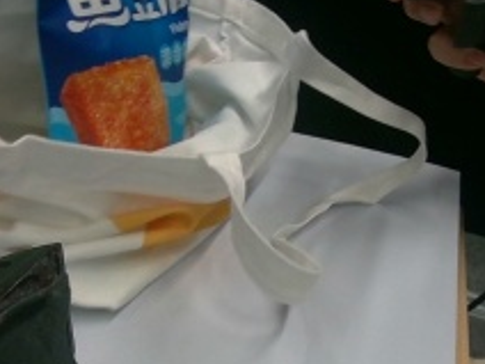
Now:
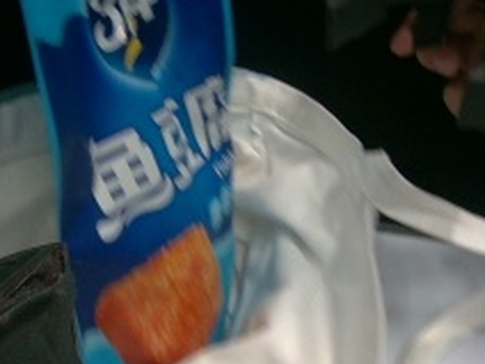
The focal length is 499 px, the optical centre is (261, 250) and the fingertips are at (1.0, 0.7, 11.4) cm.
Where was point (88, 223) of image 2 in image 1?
[59, 16]
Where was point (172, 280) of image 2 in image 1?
[123, 89]
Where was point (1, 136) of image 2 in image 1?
out of view
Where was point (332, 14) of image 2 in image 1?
out of view
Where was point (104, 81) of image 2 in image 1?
out of view
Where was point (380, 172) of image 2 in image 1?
[300, 47]
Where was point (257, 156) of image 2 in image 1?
[221, 54]
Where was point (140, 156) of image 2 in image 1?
out of view
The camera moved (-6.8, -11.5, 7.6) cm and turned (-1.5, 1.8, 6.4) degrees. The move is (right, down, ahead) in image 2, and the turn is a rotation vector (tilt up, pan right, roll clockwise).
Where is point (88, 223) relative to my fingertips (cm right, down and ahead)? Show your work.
Match in image 1: (59, 16)
Lens distortion: small
Corrected for the turn = (59, 16) rotated by (1.5, -1.8, -6.4) degrees = (12, 22)
Parallax in y = 22 − 223 = -201 px
Pixels from centre = 22 − 250 = -228 px
Depth = (focal length × move down − pixels from centre × move ahead) / parallax = (499 × (-11.5) − (-228) × 7.6) / (-201) = (-5738.5 − (-1732.8)) / (-201) = -4005.7 / (-201) = 19.9 cm
Right of the camera = (x − centre x) × depth / focal length = (88 − 261) × 19.9 / 499 = -6.9 cm
Down from the camera = (y − centre y) × depth / focal length = (223 − 250) × 19.9 / 499 = -1.1 cm
Offset = (right, down, depth) − fingertips = (-6.9, -1.1, 19.9) − (1.0, 0.7, 11.4) = (-7.9, -1.8, 8.5) cm
Is that point where the fingertips would close? no
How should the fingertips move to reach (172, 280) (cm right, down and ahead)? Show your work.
Match in image 1: (123, 89)
Lens distortion: small
Corrected for the turn = (123, 89) rotated by (1.5, -1.8, -6.4) degrees = (87, 90)
Parallax in y = 90 − 280 = -190 px
Pixels from centre = 90 − 250 = -160 px
Depth = (focal length × move down − pixels from centre × move ahead) / parallax = (499 × (-11.5) − (-160) × 7.6) / (-190) = (-5738.5 − (-1216)) / (-190) = -4522.5 / (-190) = 23.8 cm
Right of the camera = (x − centre x) × depth / focal length = (172 − 261) × 23.8 / 499 = -4.2 cm
Down from the camera = (y − centre y) × depth / focal length = (280 − 250) × 23.8 / 499 = 1.4 cm
Offset = (right, down, depth) − fingertips = (-4.2, 1.4, 23.8) − (1.0, 0.7, 11.4) = (-5.2, 0.7, 12.4) cm
Is that point where the fingertips would close? no
